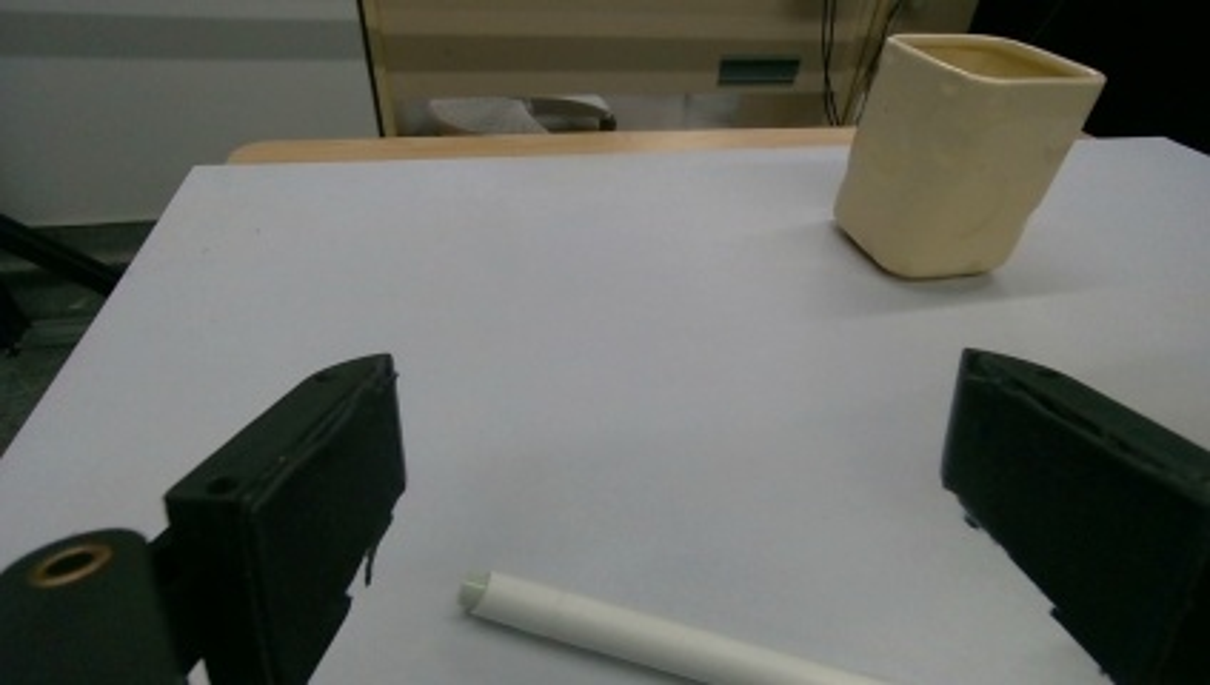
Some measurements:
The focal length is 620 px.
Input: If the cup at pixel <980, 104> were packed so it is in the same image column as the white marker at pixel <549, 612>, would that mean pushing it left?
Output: yes
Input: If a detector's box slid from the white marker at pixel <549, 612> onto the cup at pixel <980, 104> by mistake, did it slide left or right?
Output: right
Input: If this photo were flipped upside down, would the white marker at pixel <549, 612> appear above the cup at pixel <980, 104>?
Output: yes
